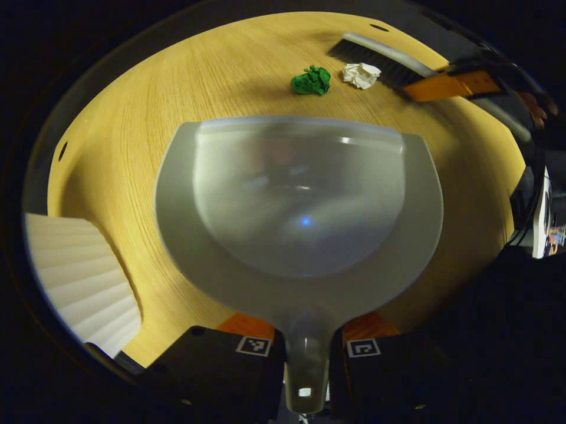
**Tell me the distance from the viewpoint to point [316, 267].**
Maybe 5.8in.

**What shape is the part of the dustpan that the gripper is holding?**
It is a narrow, elongated handle.

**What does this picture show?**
A gripper holds a grey dustpan over a light wooden table, with a green crumpled wad, a white crumpled wad and a brush held by another gripper beyond it, and a white ridged object at the left.

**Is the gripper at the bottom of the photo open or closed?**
Closed around a handle

